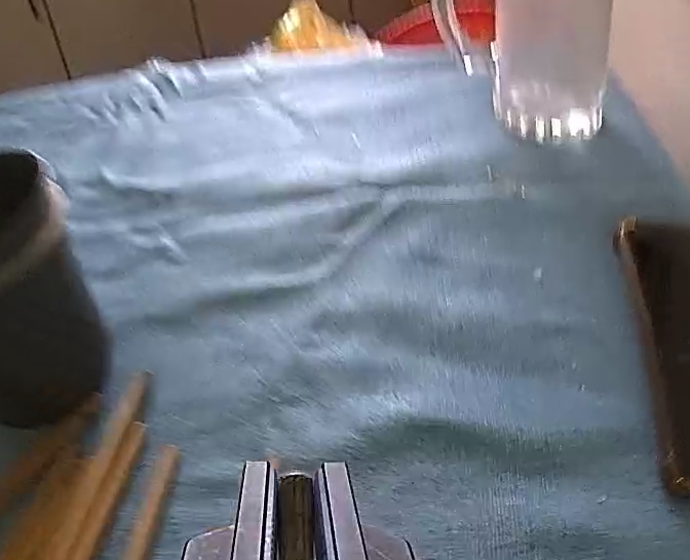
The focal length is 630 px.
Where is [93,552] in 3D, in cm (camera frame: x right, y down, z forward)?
(-9.3, 10.3, 20.8)

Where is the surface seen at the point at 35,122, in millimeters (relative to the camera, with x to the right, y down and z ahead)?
(-263, -140, 484)

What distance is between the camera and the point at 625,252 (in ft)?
1.003

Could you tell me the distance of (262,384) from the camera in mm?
269

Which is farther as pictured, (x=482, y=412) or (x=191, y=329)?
(x=191, y=329)

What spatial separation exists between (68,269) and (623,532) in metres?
0.240

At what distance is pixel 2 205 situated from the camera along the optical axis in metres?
0.242

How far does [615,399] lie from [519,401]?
4.4cm

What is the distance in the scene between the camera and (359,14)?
4.515 ft

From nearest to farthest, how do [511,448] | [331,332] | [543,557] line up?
[543,557], [511,448], [331,332]

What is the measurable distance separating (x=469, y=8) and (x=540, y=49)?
540 mm

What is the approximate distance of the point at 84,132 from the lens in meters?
0.456

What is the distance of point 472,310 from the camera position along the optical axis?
293 mm

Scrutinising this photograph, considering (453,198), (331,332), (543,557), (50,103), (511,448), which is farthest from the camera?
(50,103)

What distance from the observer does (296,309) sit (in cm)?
30.1

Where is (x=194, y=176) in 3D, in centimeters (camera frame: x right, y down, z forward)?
(-9.5, -6.7, 39.2)

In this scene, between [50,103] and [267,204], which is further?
[50,103]

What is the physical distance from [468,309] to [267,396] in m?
0.103

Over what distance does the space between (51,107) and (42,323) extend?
0.353m

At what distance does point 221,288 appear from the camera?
313 millimetres

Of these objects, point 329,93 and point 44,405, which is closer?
point 44,405

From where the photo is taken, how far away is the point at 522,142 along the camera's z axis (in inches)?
15.72

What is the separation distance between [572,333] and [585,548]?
10.5 centimetres
